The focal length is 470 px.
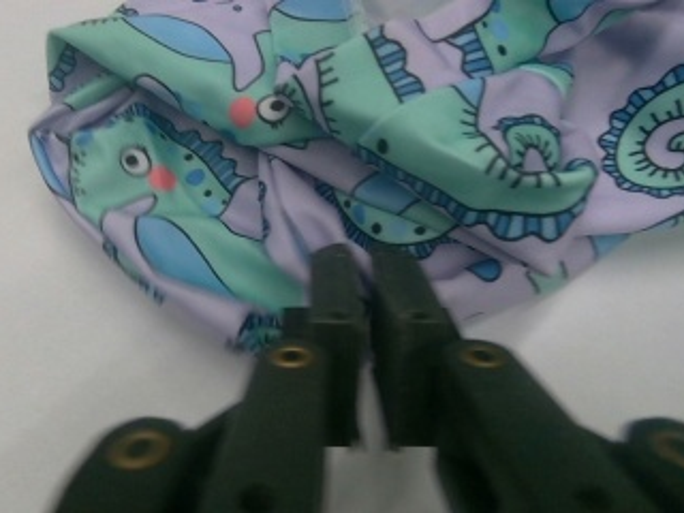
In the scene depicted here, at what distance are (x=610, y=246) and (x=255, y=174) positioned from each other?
8.6 cm

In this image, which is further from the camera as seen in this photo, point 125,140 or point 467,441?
point 125,140

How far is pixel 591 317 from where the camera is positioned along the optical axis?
11.7 cm

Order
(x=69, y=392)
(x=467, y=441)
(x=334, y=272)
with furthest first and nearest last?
1. (x=69, y=392)
2. (x=334, y=272)
3. (x=467, y=441)

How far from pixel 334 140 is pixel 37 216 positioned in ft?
0.318

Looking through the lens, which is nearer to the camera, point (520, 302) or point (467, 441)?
point (467, 441)

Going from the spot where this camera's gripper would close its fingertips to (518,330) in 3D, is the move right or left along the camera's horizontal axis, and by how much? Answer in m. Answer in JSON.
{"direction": "right", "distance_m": 0.037}

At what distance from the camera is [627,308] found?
0.118 m

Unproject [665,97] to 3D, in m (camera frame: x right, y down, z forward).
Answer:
(0.076, -0.038, 0.114)

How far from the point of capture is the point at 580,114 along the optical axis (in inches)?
4.82

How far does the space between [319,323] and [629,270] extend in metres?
0.089

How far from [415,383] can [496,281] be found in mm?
35

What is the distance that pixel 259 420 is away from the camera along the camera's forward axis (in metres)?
0.058

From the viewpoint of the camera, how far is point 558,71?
116 millimetres

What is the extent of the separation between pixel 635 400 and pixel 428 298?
61 millimetres

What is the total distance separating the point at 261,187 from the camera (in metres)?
0.118

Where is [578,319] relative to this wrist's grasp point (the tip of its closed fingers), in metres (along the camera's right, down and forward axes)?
(0.055, 0.008, 0.003)

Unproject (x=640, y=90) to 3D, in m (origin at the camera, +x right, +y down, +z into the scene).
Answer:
(0.073, -0.041, 0.118)

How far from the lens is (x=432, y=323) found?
77 millimetres

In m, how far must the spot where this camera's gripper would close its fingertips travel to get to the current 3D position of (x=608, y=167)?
0.068

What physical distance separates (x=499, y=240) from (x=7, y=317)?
129mm

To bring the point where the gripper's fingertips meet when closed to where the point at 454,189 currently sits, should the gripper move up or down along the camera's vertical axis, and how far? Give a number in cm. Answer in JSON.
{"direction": "up", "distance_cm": 2.1}

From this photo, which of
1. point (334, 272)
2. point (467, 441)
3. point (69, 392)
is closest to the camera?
point (467, 441)

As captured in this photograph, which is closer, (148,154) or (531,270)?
(531,270)

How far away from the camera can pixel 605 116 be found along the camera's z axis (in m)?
0.121

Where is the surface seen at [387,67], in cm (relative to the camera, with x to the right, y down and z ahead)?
(1.0, -4.2, 10.4)

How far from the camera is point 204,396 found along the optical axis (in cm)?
11.1
